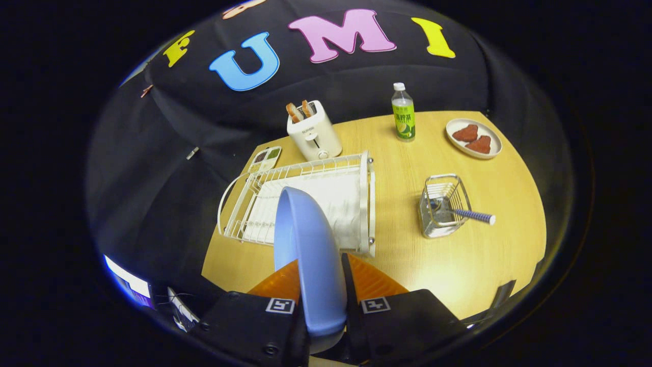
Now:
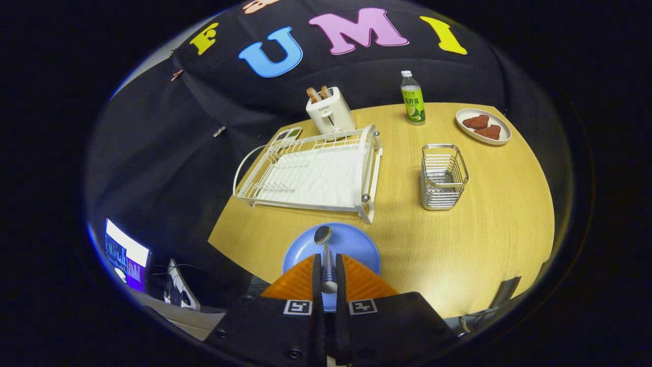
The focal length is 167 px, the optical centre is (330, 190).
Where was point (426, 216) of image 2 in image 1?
[425, 244]
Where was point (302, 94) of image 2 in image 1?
[279, 109]
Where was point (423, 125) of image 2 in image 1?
[413, 141]
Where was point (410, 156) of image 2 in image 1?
[403, 179]
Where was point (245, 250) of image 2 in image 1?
[244, 285]
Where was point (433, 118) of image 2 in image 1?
[422, 132]
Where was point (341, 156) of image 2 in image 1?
[331, 183]
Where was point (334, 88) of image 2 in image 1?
[315, 103]
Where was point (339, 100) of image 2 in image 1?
[324, 119]
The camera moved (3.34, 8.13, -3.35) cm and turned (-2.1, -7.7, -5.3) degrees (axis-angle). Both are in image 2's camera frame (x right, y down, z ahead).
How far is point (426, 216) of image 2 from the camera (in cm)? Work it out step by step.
In image 1: (425, 244)
Lens distortion: too large to triangulate
Estimated depth: about 28.5 cm
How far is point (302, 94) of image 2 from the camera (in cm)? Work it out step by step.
In image 1: (279, 109)
Lens distortion: too large to triangulate
Estimated depth: about 72.4 cm
